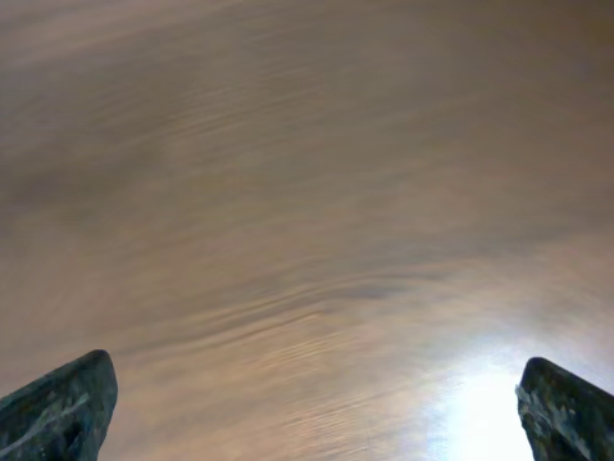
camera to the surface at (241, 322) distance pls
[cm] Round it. 33 cm
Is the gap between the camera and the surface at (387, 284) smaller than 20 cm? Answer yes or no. no
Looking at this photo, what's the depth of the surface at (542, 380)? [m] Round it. 0.08 m
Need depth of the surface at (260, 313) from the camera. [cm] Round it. 33 cm
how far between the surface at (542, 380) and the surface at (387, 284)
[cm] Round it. 25 cm
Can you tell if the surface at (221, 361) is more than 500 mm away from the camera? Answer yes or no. no
